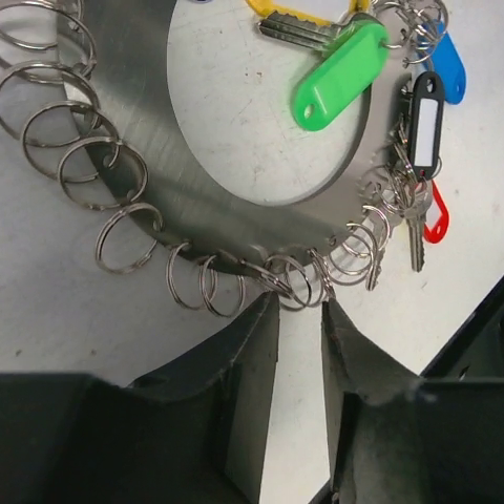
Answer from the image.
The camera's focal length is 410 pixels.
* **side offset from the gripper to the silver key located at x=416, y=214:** 0.057 m right
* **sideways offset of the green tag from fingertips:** 0.020 m right
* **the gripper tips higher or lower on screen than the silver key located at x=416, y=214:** lower
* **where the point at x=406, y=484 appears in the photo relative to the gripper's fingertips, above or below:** below
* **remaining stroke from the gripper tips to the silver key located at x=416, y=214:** 0.072 m
